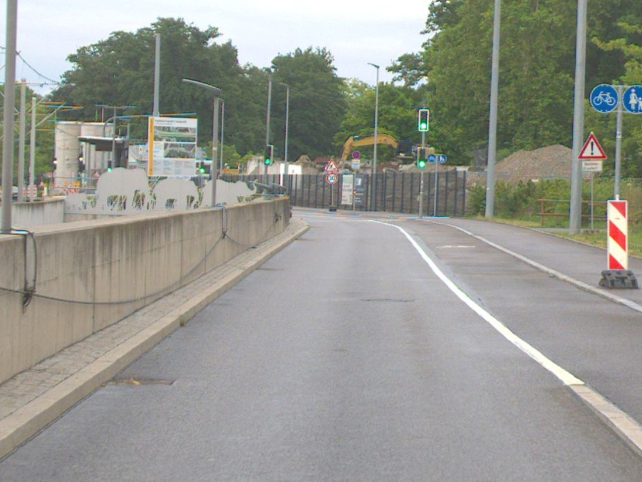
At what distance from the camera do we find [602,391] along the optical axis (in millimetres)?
17780

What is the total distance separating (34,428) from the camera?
1390 cm

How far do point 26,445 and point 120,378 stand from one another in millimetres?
4535

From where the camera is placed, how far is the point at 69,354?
62.6 feet

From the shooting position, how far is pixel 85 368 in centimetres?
1799

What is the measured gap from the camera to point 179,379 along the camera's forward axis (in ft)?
62.0

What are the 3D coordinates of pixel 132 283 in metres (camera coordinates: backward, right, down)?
(-23.64, -1.81, 0.40)

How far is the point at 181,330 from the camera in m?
23.5

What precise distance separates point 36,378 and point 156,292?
9123 mm

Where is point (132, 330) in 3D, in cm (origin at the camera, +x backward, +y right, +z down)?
(-2239, -172, 81)

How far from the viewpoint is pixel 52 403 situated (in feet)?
50.6

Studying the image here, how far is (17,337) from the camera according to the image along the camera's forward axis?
16.4 metres

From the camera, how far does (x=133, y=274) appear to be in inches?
928

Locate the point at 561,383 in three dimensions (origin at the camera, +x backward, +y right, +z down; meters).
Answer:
(-18.64, 1.84, 1.09)

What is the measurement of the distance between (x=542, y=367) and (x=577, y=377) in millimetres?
749
